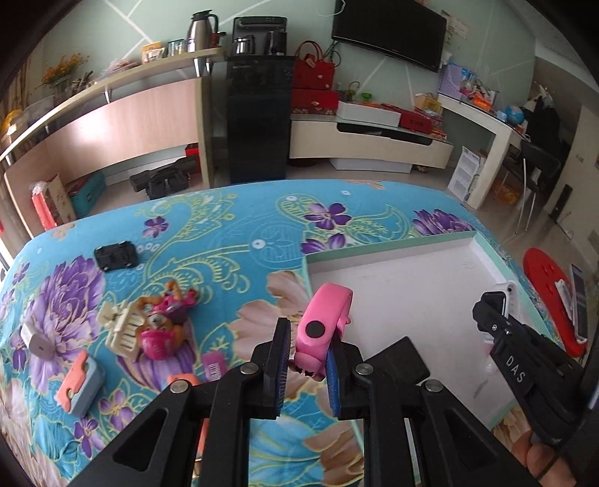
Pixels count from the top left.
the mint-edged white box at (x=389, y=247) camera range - 25.9 cm.
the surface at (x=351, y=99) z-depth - 126.2 cm.
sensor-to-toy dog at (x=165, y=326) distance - 16.9 cm.
